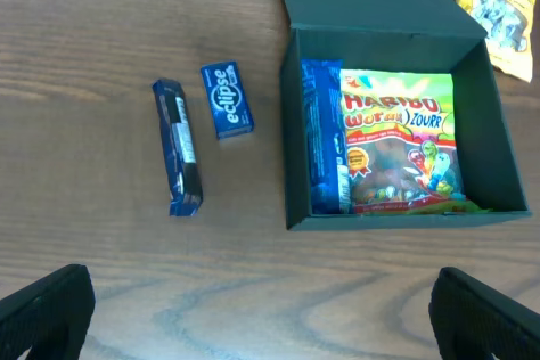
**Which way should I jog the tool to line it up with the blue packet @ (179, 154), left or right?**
With the gripper as reference, the blue packet @ (179, 154) sits to the left.

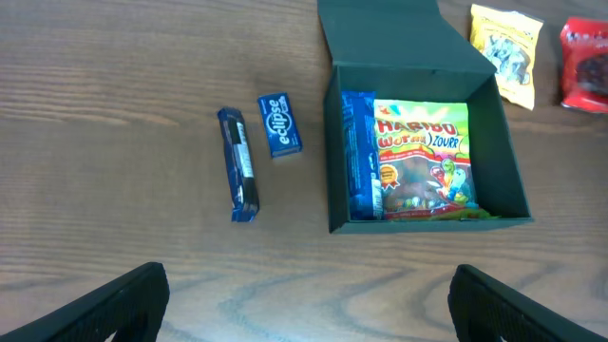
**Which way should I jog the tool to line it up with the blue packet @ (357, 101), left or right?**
With the gripper as reference, the blue packet @ (357, 101) sits to the right.

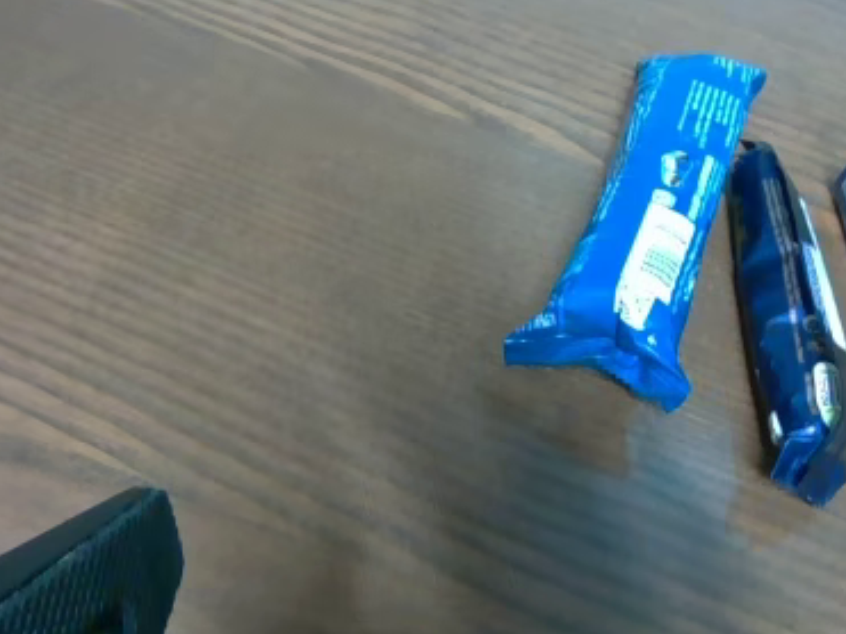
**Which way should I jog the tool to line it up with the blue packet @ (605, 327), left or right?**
With the gripper as reference, the blue packet @ (605, 327) sits to the right.

